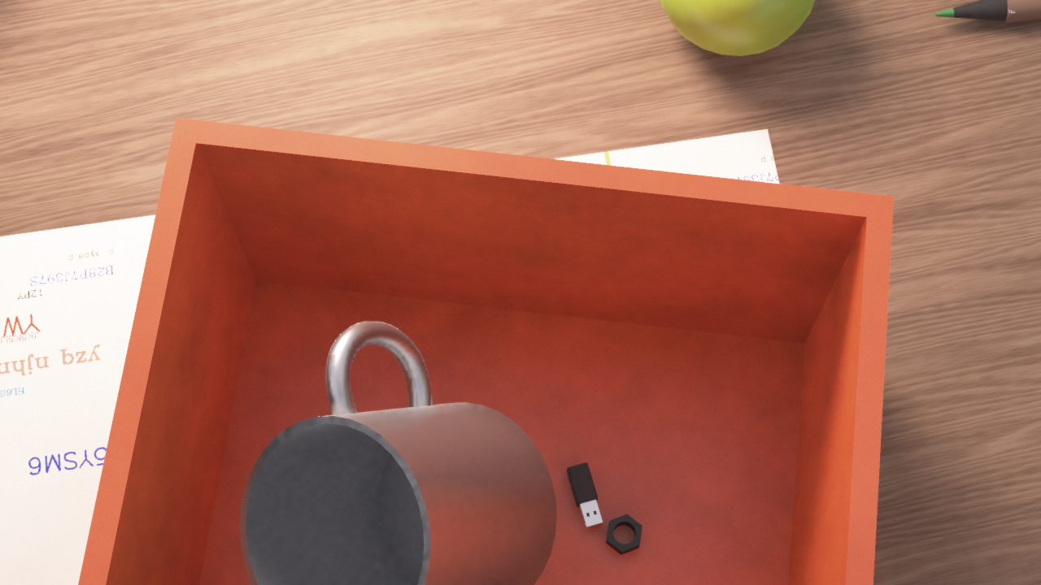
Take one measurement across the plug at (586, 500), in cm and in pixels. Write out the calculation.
Actual size ≈ 3.1 cm
Edges: (576, 464), (595, 528)
Apparent size = √((595 − 576)² + (528 − 464)²) = 67 px
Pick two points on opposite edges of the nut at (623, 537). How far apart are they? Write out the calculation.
Actual size ≈ 1.9 cm
Edges: (621, 554), (626, 514)
Apparent size = √((626 − 621)² + (554 − 514)²) = 40 px
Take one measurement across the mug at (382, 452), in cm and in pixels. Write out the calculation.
Actual size ≈ 11.7 cm
Edges: (261, 452), (539, 452)
Apparent size = 539 − 261 = 278 px
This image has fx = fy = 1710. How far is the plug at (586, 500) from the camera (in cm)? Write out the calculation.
Depth = focal length × actual size / apparent size = 1710 × 3.1 / 67 = 79.1 cm
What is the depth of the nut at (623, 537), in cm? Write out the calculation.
Depth = focal length × actual size / apparent size = 1710 × 1.9 / 40 = 81.2 cm
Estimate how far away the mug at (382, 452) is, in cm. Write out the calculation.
Depth = focal length × actual size / apparent size = 1710 × 11.7 / 278 = 72.0 cm
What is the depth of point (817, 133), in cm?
90.1
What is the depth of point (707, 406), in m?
0.848
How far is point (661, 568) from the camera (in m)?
0.821
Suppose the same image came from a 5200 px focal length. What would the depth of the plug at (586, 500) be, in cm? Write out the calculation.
Depth = focal length × actual size / apparent size = 5200 × 3.1 / 67 = 240.6 cm
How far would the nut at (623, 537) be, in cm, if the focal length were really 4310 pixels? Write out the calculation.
Depth = focal length × actual size / apparent size = 4310 × 1.9 / 40 = 204.7 cm
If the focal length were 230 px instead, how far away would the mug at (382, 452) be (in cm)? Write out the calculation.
Depth = focal length × actual size / apparent size = 230 × 11.7 / 278 = 9.7 cm
